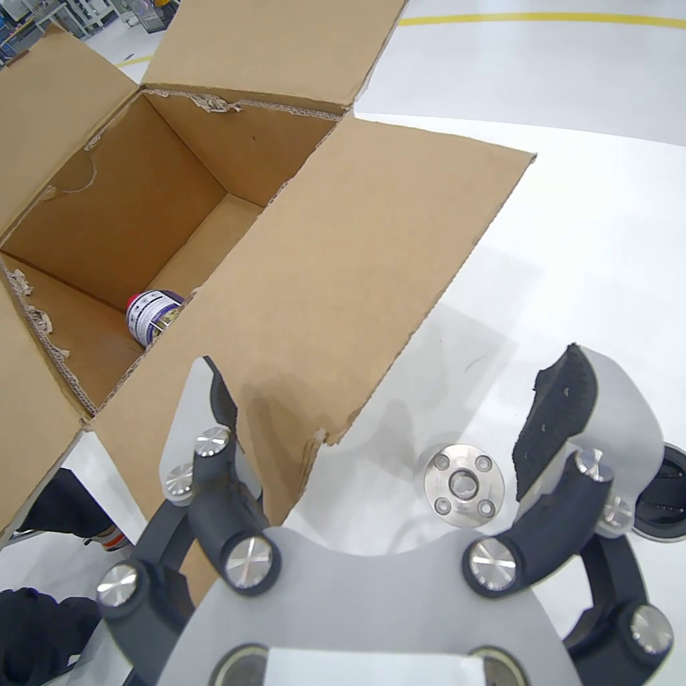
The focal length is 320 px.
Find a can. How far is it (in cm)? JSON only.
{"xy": [151, 312], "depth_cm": 31.1}
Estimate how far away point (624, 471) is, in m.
0.074
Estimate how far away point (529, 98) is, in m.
1.259
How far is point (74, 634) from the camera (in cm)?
54.9
